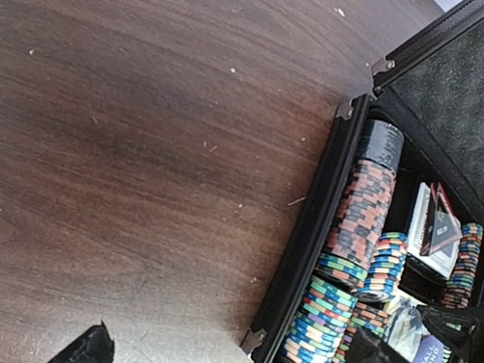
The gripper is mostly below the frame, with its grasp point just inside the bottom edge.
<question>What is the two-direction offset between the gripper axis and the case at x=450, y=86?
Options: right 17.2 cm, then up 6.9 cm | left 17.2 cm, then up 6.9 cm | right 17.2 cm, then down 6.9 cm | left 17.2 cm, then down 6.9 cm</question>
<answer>right 17.2 cm, then up 6.9 cm</answer>
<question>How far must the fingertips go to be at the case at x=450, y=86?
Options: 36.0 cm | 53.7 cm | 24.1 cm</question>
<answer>24.1 cm</answer>
